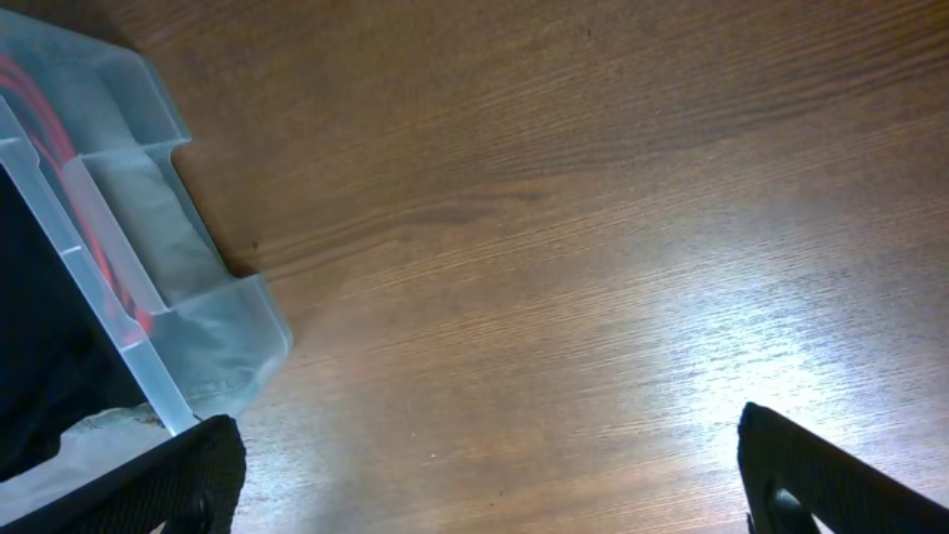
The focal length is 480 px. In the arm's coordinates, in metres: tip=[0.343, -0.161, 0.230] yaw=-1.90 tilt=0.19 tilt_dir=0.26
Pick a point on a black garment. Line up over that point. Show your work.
Black garment: pixel (67, 378)
Where the gripper would land: (510, 222)
Error right in the picture ≈ -0.285 m
Error up in the picture ≈ -0.098 m
Picture right, in the arm's axes = (cos(yaw), sin(yaw)) = (cos(-1.90), sin(-1.90)) = (-0.323, -0.946)
Picture up, in the arm's axes = (-sin(yaw), cos(yaw)) = (0.946, -0.323)
Move = error right * picture right + error up * picture up = -0.285 * (-0.323, -0.946) + (-0.098) * (0.946, -0.323) = (-0.001, 0.301) m
New position = tip + move = (0.343, -0.161) + (-0.001, 0.301) = (0.342, 0.140) m
Distance to move = sqrt((-0.001)^2 + 0.301^2) = 0.301 m
Lined up before the move (within 0.02 m)? 0.301 >= 0.02, so no
